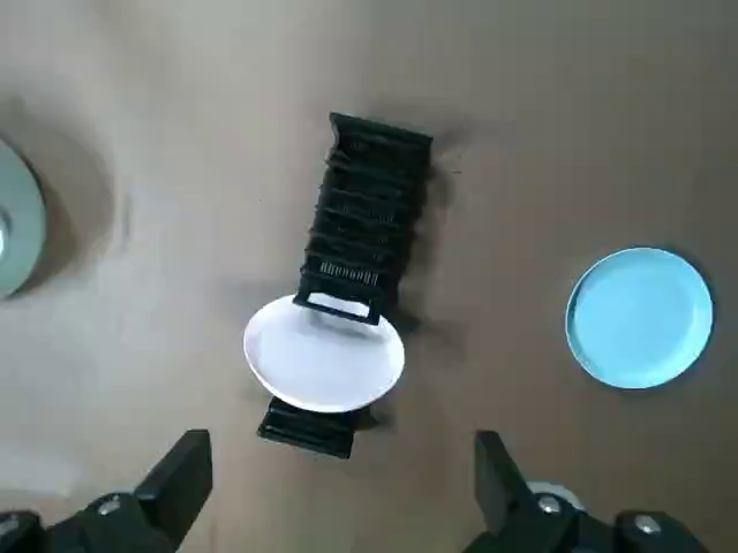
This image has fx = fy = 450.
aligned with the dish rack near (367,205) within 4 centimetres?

No.

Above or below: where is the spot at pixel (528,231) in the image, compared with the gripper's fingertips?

The spot at pixel (528,231) appears above the gripper's fingertips in the image.

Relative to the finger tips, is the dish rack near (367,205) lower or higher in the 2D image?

The dish rack near (367,205) is higher in the 2D image.

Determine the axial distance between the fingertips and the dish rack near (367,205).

It's 41 centimetres.

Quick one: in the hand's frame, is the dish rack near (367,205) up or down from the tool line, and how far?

You'd move 10 centimetres up.

